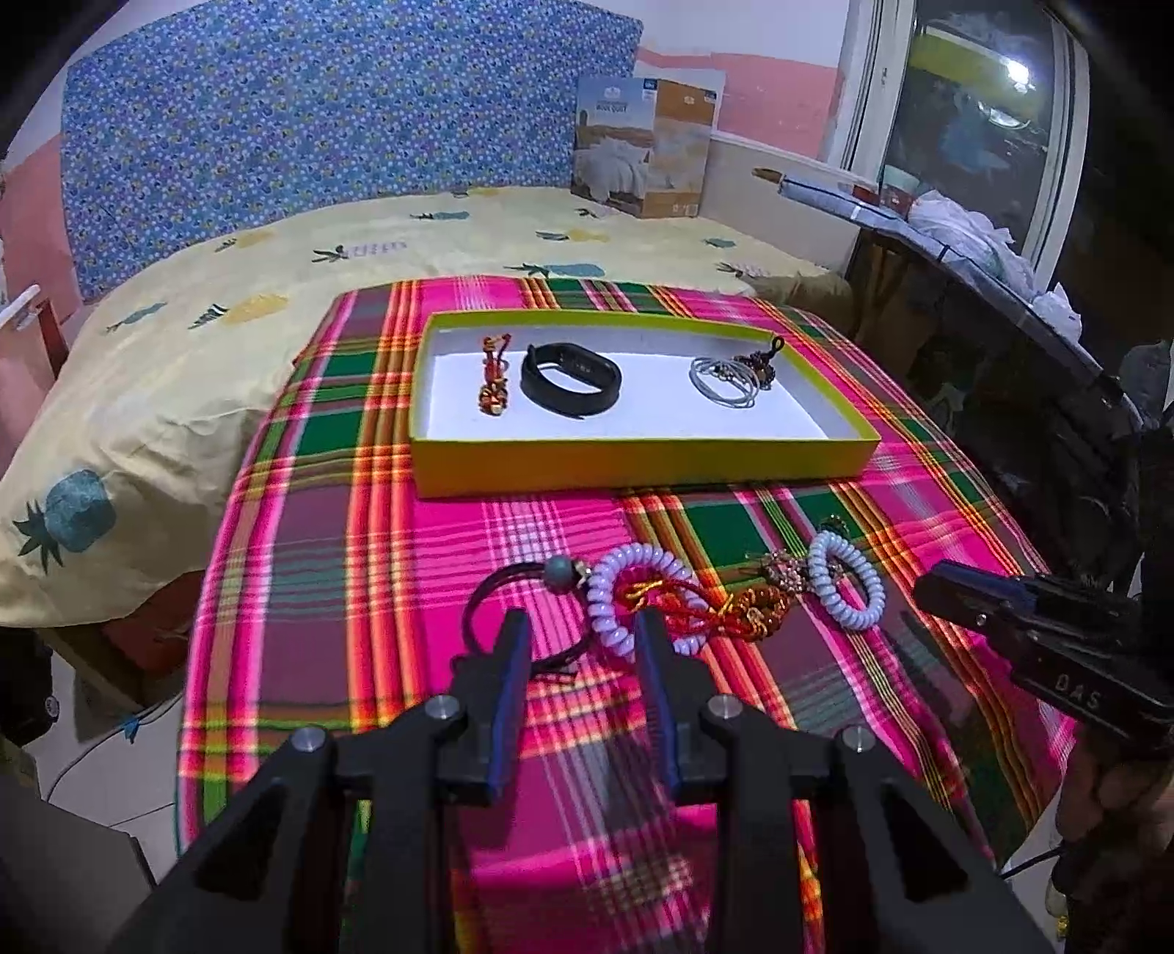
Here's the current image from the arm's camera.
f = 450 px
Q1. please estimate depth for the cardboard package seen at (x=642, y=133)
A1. The z-distance from the camera to the cardboard package seen at (x=642, y=133) is 105.3 centimetres.

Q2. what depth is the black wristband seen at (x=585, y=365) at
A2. Seen from the camera, the black wristband seen at (x=585, y=365) lies at a depth of 28.2 centimetres.

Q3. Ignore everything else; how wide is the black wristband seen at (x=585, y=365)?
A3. The black wristband seen at (x=585, y=365) is roughly 6.3 centimetres across.

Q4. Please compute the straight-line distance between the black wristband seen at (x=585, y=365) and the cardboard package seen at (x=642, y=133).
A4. The distance from the black wristband seen at (x=585, y=365) to the cardboard package seen at (x=642, y=133) is 133.3 centimetres.

